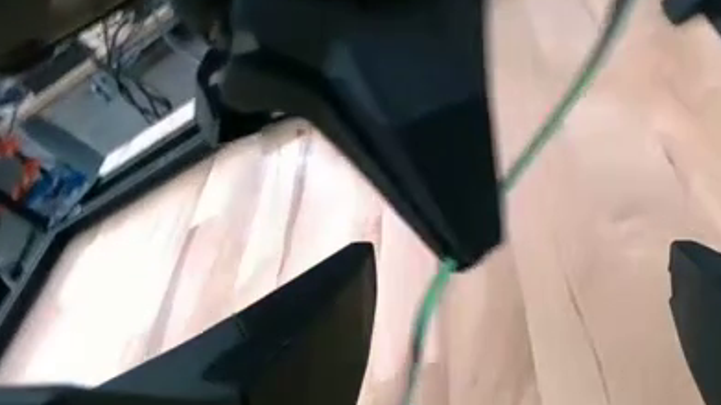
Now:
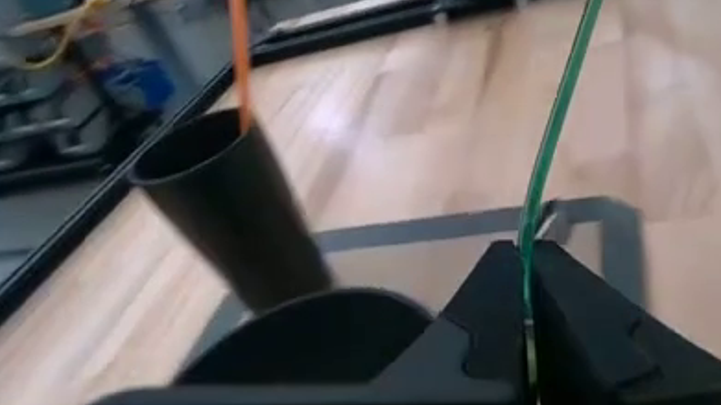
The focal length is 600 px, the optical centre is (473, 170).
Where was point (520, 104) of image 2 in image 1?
hidden
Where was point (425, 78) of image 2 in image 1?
[230, 234]
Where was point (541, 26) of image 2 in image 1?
hidden
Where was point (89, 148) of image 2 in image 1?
hidden
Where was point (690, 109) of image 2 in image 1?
[511, 257]
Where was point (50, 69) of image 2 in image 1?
out of view
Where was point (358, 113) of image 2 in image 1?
[161, 309]
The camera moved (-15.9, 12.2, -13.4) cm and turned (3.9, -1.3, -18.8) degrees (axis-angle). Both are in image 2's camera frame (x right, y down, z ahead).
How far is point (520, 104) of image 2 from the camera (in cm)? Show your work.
Match in image 1: hidden, so can't triangulate
Estimated depth ≈ 54.2 cm
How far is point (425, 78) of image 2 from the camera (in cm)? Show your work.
Match in image 1: (230, 234)
Lens distortion: small
With the camera's turn undone = (230, 234) rotated by (-3.9, 1.3, 18.8) degrees = (230, 195)
Parallax in x = 230 - 425 = -195 px
Pixels from centre = 230 - 473 = -243 px
Depth = (focal length × move right - pixels from centre × move ahead) / parallax = (600 × (-15.9) - (-243) × (-13.4)) / (-195) = (-9540 - 3256.2) / (-195) = -12796.2 / (-195) = 65.6 cm
